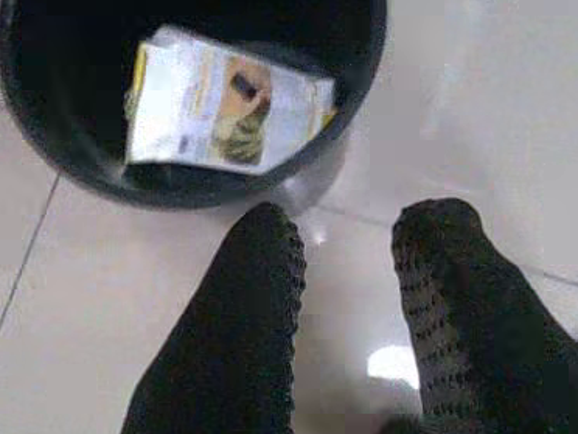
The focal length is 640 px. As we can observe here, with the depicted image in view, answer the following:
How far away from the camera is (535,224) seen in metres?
0.602

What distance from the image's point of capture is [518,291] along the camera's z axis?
7.1 cm

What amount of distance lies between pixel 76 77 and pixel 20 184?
0.227m

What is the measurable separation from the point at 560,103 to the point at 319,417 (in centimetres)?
38.0

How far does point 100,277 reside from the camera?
642mm

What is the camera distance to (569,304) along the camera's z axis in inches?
23.17

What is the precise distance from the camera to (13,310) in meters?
0.646

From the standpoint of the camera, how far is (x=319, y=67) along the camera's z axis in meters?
0.594

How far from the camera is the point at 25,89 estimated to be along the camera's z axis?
1.360 feet

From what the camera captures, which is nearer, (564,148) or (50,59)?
(50,59)

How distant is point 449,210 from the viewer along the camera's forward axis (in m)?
0.090

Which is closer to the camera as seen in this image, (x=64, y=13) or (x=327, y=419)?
(x=64, y=13)

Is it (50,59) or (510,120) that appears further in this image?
(510,120)

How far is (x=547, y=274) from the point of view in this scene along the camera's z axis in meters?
0.595

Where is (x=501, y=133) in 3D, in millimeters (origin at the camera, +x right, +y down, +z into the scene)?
(208, -82, 614)

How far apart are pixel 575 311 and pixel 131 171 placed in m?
0.422

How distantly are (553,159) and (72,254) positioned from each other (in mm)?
487

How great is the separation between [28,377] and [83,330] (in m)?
0.070

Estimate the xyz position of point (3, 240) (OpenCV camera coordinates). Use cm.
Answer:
(-29.5, 2.4, 66.2)

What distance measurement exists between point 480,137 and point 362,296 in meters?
0.193

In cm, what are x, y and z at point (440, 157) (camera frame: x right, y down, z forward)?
(14.8, -5.8, 61.6)
